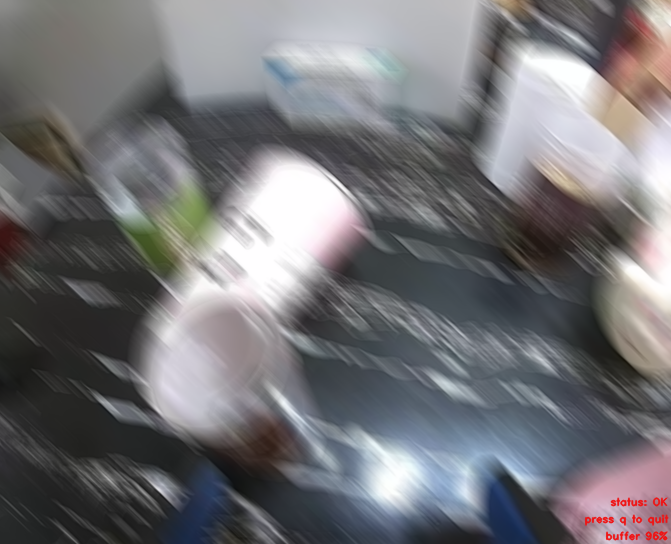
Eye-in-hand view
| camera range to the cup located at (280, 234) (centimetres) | 23.2 |
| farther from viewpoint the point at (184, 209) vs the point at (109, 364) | point at (109, 364) |
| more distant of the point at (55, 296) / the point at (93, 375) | point at (55, 296) |
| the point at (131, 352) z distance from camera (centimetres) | 27.6 |
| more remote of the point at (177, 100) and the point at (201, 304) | point at (177, 100) |
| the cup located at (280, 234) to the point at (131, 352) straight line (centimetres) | 15.3 |
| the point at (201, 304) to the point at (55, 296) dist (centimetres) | 26.4 |
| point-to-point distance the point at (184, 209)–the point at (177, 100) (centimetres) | 35.3 |
